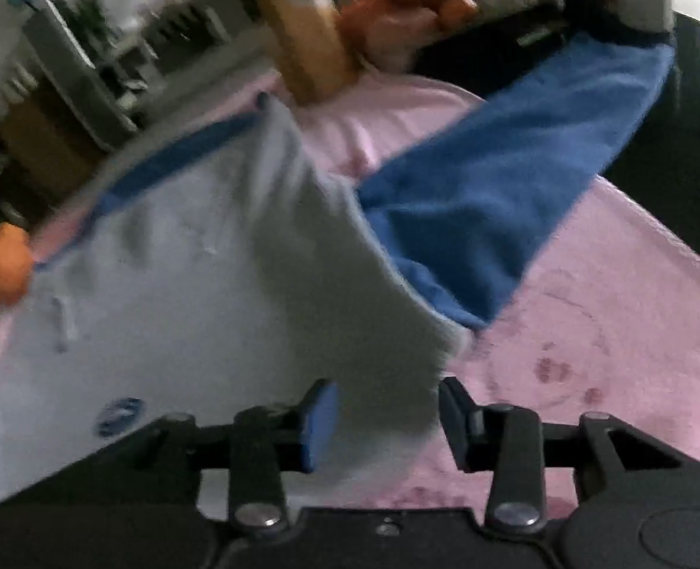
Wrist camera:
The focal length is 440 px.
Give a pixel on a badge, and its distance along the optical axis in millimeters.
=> (119, 414), 289 mm
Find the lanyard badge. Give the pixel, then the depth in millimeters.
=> I can't see the lanyard badge here.
